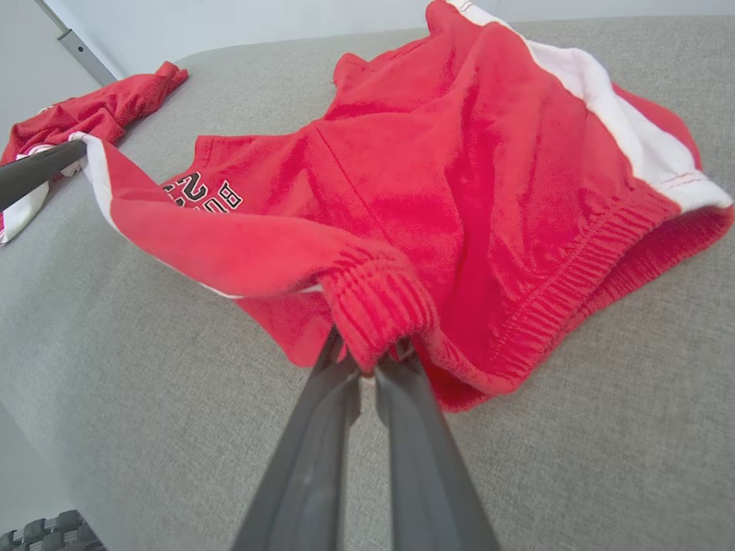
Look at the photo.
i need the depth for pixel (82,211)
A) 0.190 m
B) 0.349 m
B
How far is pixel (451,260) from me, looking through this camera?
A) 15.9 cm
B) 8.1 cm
A
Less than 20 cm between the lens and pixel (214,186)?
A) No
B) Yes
A
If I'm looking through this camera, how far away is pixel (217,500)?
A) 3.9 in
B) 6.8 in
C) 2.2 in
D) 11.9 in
B
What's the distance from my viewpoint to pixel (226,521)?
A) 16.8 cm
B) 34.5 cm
A
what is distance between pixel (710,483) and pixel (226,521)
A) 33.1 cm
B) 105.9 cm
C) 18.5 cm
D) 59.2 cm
C
